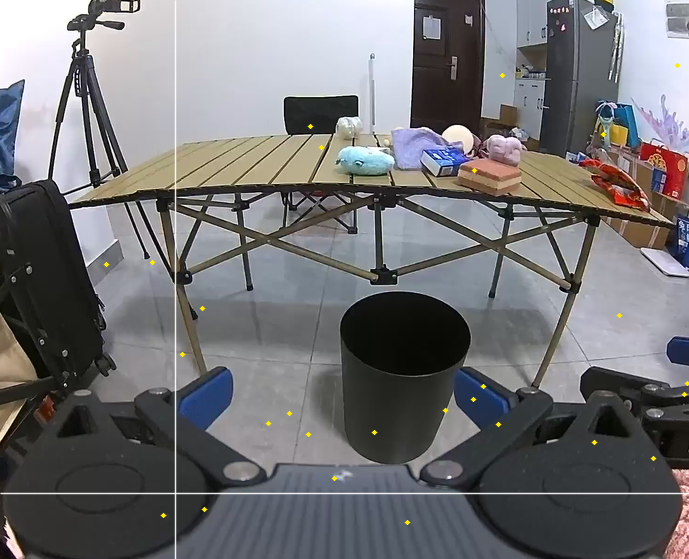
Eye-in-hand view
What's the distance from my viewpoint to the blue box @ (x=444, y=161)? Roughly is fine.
About 53 cm from the camera.
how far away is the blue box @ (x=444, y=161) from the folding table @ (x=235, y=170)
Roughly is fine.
Approximately 36 cm.
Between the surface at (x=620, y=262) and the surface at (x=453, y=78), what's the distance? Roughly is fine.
They're about 339 cm apart.
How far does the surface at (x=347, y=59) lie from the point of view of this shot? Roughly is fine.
It's about 180 cm away.
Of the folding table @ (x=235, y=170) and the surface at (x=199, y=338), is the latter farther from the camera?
Yes
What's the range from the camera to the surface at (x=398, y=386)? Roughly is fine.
That's 48 cm.
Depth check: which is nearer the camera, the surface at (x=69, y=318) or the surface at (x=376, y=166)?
Should be the surface at (x=376, y=166).
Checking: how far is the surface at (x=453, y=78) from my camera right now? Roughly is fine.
It's 371 cm away.
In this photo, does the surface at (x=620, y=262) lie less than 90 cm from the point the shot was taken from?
No
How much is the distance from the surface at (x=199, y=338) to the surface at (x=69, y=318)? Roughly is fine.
It comes to 39 cm.
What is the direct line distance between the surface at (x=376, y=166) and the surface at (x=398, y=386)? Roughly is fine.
Approximately 33 cm.
